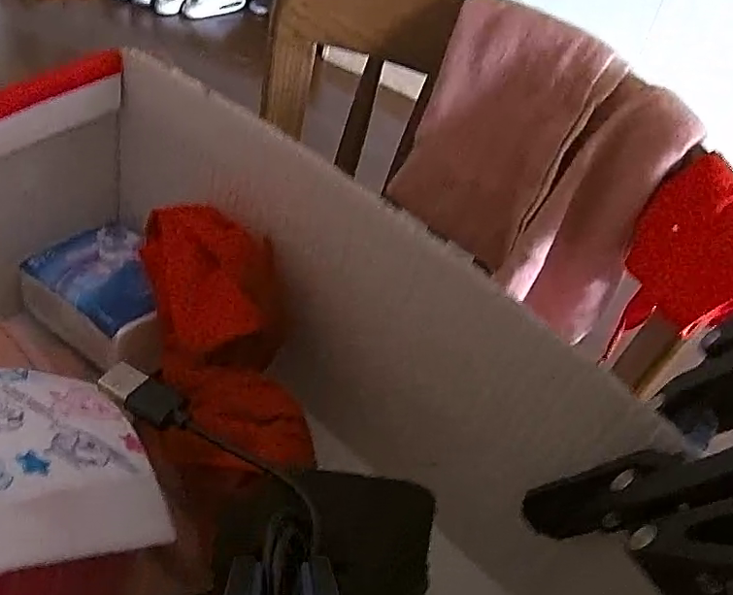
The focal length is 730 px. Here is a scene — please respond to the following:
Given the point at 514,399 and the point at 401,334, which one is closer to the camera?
the point at 514,399

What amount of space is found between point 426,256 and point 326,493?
74mm

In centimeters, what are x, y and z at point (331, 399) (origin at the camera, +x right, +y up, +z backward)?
(-1.3, -3.9, -27.4)

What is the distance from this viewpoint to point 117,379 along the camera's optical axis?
0.209 m

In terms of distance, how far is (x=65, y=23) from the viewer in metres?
2.038

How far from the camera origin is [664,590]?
0.468 feet

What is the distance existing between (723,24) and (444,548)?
1.570 meters

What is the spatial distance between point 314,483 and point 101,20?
2257mm

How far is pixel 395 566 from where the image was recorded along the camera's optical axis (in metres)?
0.185

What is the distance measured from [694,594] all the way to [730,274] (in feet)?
1.275

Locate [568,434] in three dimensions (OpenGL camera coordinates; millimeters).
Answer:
(59, -38, -202)

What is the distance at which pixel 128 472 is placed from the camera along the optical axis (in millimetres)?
174

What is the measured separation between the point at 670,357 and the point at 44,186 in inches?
18.99

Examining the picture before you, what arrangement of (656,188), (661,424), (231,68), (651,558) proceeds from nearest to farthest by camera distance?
(651,558) → (661,424) → (656,188) → (231,68)

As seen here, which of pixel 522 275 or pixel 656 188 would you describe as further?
pixel 522 275

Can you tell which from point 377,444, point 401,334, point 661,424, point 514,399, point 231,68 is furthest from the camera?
point 231,68

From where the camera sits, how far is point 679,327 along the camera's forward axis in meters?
0.484

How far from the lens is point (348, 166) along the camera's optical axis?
69.5 cm

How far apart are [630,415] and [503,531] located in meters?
0.075

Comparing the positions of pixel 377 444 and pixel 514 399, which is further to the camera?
pixel 377 444

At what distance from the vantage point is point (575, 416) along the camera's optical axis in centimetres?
19.8

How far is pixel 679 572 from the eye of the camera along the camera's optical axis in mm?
135

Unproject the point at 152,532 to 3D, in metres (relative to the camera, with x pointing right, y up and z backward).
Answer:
(-0.053, -0.058, -0.168)
